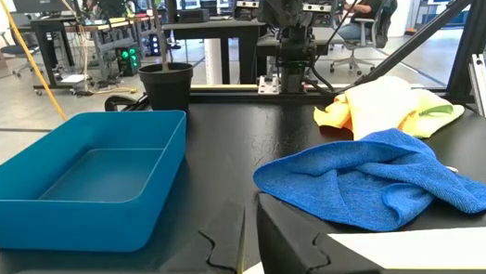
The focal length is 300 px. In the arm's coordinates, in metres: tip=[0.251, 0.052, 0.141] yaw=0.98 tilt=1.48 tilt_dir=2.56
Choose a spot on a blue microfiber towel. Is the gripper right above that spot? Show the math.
Blue microfiber towel: at (365, 182)
Spot straight below the gripper: below the picture
Gap right in the picture ≈ 0.165 m
Gap up in the picture ≈ 0.243 m
Picture right, in the arm's axes = (cos(yaw), sin(yaw)) = (cos(0.98), sin(0.98)) = (0.557, 0.830)
Picture up, in the arm's axes = (-sin(yaw), cos(yaw)) = (-0.830, 0.557)
Move = gap right × picture right + gap up × picture up = 0.165 × (0.557, 0.830) + 0.243 × (-0.830, 0.557) = (-0.110, 0.272) m
New position = tip + move = (0.251, 0.052) + (-0.110, 0.272) = (0.141, 0.324) m
Distance to move = √((-0.110)² + 0.272²) = 0.293 m
Lined up (within 0.02 m)? 0.293 ≥ 0.02, so no
